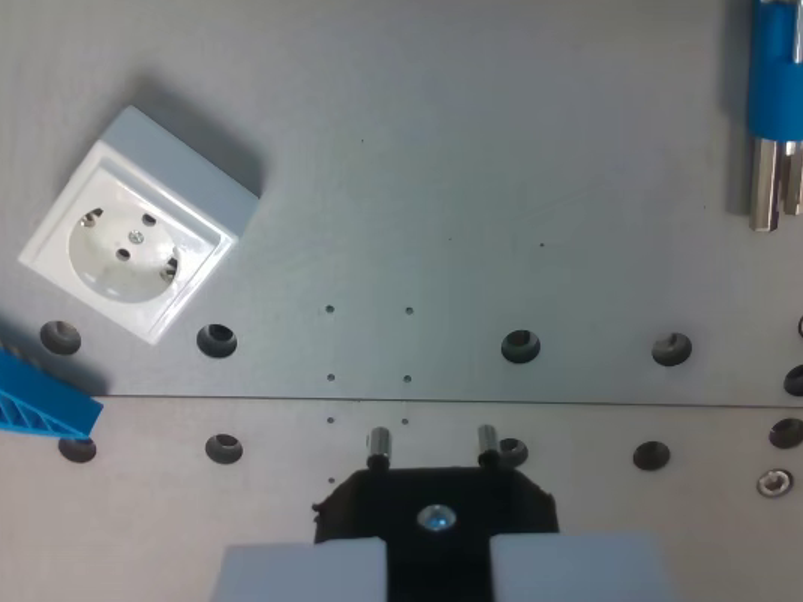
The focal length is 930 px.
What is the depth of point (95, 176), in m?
0.331
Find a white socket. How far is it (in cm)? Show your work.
Position in the image: (144, 221)
Edge pixels: (85, 303), (195, 152)
Size in the image = √((195 - 85)² + (303 - 152)²) = 187 px
Physical size ≈ 7.2 cm
Distance from the camera = focal length × physical size / size in the image = 930 × 7.2 / 187 = 35.8 cm
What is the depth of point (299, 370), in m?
0.424
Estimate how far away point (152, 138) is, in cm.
35.8
